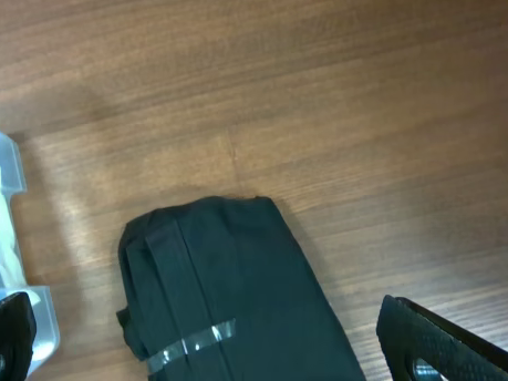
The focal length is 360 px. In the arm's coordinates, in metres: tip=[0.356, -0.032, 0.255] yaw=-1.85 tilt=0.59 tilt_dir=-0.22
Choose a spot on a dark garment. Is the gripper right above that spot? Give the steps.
Dark garment: at (216, 269)
Going straight down, the gripper lands at: (224, 261)
Gap right in the image ≈ -0.007 m
Gap up in the image ≈ -0.007 m
Image right, in the arm's axes = (cos(yaw), sin(yaw)) = (cos(-1.85), sin(-1.85)) = (-0.276, -0.961)
Image up, in the arm's axes = (-sin(yaw), cos(yaw)) = (0.961, -0.276)
Move = gap right × image right + gap up × image up = -0.007 × (-0.276, -0.961) + (-0.007) × (0.961, -0.276) = (-0.005, 0.009) m
Target = tip + move = (0.356, -0.032) + (-0.005, 0.009) = (0.351, -0.023) m
Distance to move = √((-0.005)² + 0.009²) = 0.010 m
Lined up (within 0.02 m)? 0.010 < 0.02, so yes
